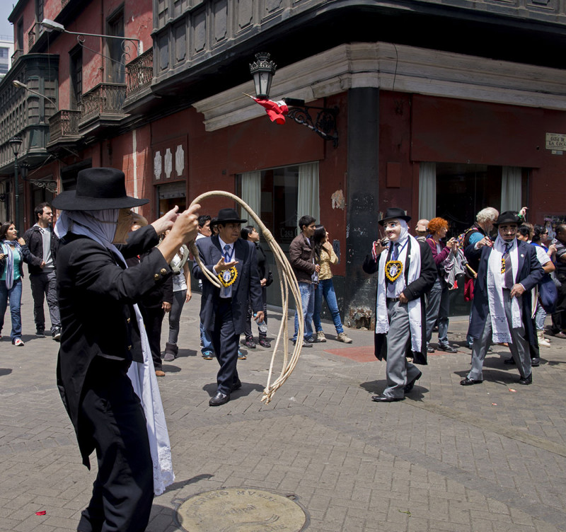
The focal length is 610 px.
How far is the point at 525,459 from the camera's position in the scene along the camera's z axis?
460 centimetres

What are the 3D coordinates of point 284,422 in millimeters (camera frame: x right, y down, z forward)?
(9, 1383, 5379)

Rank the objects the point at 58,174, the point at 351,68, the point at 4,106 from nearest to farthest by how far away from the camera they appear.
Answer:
the point at 351,68 → the point at 58,174 → the point at 4,106

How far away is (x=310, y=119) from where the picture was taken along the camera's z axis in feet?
35.1

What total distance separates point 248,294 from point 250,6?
7479mm

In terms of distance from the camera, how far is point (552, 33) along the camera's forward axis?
10.5 meters

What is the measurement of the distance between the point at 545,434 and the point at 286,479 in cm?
245

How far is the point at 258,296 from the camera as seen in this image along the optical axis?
259 inches

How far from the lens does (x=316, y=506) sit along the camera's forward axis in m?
3.75

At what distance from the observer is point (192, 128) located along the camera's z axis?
15.7 meters

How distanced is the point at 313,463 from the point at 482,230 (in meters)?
4.98

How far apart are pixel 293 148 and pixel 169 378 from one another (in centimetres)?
630

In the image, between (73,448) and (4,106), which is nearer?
(73,448)

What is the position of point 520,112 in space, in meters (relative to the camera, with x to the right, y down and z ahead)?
(4.58, -2.97, 11.77)

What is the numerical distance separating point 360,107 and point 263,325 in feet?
13.3

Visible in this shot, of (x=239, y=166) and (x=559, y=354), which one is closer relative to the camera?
(x=559, y=354)

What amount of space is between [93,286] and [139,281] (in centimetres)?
22

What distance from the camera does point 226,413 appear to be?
5621 millimetres

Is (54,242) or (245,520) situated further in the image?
(54,242)

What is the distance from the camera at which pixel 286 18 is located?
10.5m

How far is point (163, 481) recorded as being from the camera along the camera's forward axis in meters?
3.21

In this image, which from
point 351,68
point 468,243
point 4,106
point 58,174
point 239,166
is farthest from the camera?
point 4,106

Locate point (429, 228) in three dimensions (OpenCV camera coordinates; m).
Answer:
(2.09, -0.53, 8.66)
